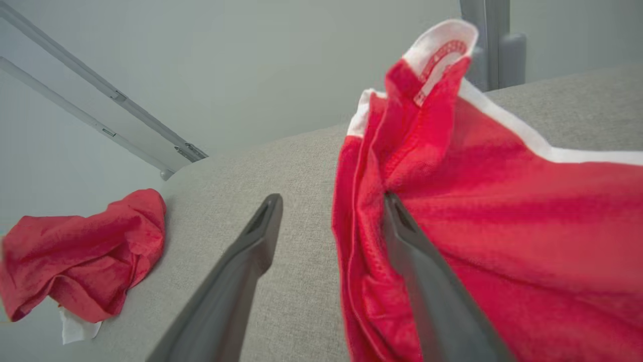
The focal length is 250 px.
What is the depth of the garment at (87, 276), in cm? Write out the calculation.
Actual size ≈ 13.7 cm
Edges: (74, 216), (98, 320)
Apparent size = √((98 − 74)² + (320 − 216)²) = 107 px
Depth = focal length × actual size / apparent size = 250 × 13.7 / 107 = 32.0 cm
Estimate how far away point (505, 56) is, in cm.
45.2
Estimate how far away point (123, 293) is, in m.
0.327
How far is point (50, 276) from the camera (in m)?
0.281
